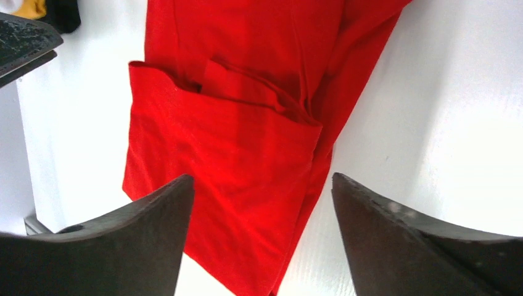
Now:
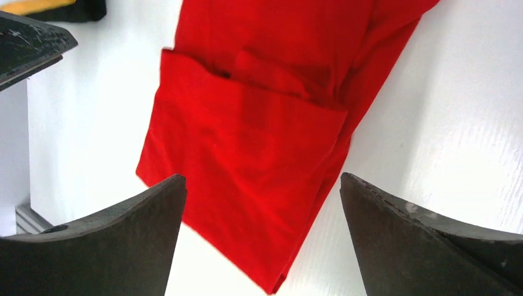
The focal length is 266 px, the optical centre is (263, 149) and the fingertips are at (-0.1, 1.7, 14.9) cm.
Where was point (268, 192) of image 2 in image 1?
[250, 209]
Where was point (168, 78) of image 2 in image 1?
[140, 91]
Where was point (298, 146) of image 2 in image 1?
[276, 162]
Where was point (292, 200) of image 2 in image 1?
[274, 218]
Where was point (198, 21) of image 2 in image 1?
[165, 30]
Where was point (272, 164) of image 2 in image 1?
[251, 180]
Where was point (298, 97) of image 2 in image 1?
[272, 110]
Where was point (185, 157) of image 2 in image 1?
[165, 173]
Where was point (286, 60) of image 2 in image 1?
[256, 69]
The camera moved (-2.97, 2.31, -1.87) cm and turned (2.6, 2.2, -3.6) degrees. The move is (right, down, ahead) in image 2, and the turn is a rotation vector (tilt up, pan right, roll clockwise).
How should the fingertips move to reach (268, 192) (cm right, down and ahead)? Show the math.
In image 1: (250, 209)
Lens distortion: small
Without the rotation = (250, 209) rotated by (-2.6, -2.2, 3.6) degrees = (235, 221)
Parallax in x = 235 − 268 = -33 px
Pixels from centre = 235 − 263 = -28 px
Depth = (focal length × move right − pixels from centre × move ahead) ÷ parallax = (266 × (-2.97) − (-28) × (-1.87)) ÷ (-33) = (-790.02 − 52.36) ÷ (-33) = -842.38 ÷ (-33) = 25.5 cm
Right of the camera = (x − centre x) × depth ÷ focal length = (268 − 263) × 25.5 ÷ 266 = 0.5 cm
Down from the camera = (y − centre y) × depth ÷ focal length = (192 − 149) × 25.5 ÷ 266 = 4.1 cm
From the fingertips = (right, down, depth) − fingertips = (0.5, 4.1, 25.5) − (-0.1, 1.7, 14.9) = (0.6, 2.4, 10.6) cm
Between the fingers? no
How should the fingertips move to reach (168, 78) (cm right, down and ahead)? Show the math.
In image 1: (140, 91)
Lens distortion: small
Without the rotation = (140, 91) rotated by (-2.6, -2.2, 3.6) degrees = (132, 95)
Parallax in x = 132 − 168 = -36 px
Pixels from centre = 132 − 263 = -131 px
Depth = (focal length × move right − pixels from centre × move ahead) ÷ parallax = (266 × (-2.97) − (-131) × (-1.87)) ÷ (-36) = (-790.02 − 244.97) ÷ (-36) = -1034.99 ÷ (-36) = 28.7 cm
Right of the camera = (x − centre x) × depth ÷ focal length = (168 − 263) × 28.7 ÷ 266 = -10.2 cm
Down from the camera = (y − centre y) × depth ÷ focal length = (78 − 149) × 28.7 ÷ 266 = -7.7 cm
From the fingertips = (right, down, depth) − fingertips = (-10.2, -7.7, 28.7) − (-0.1, 1.7, 14.9) = (-10.1, -9.4, 13.8) cm
Between the fingers? no
